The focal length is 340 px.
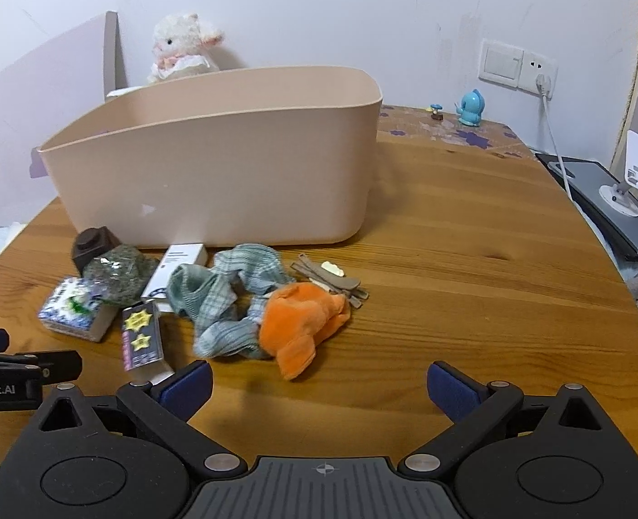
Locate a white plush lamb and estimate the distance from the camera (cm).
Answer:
(183, 47), 50.8 cm

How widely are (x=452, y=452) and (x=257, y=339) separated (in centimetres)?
14.2

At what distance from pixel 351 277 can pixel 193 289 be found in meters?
0.109

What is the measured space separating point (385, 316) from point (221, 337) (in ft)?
0.353

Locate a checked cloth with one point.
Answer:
(221, 302)

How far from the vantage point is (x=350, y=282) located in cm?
23.2

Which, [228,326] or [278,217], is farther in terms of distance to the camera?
[278,217]

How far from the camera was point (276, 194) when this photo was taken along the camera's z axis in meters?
0.231

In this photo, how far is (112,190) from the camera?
0.224m

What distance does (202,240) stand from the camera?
261mm

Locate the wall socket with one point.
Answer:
(538, 72)

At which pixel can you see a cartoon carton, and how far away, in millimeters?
(142, 335), 184 millimeters

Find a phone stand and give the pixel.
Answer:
[635,179]

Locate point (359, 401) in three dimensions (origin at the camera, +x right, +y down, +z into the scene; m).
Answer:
(0.022, 0.078, 0.174)

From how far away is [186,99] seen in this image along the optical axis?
0.360 meters

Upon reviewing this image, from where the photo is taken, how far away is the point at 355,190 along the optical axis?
0.243m

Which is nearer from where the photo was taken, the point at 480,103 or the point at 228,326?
the point at 228,326

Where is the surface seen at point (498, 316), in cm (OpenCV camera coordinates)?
(13.0, 3.9, 21.7)

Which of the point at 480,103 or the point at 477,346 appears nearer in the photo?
the point at 477,346

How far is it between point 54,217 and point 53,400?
0.414 metres

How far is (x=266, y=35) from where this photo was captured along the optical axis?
0.572 m

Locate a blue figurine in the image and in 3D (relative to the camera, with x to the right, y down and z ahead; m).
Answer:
[471,108], at (0.277, -0.284, 0.534)

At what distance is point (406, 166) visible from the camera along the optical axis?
0.401 m
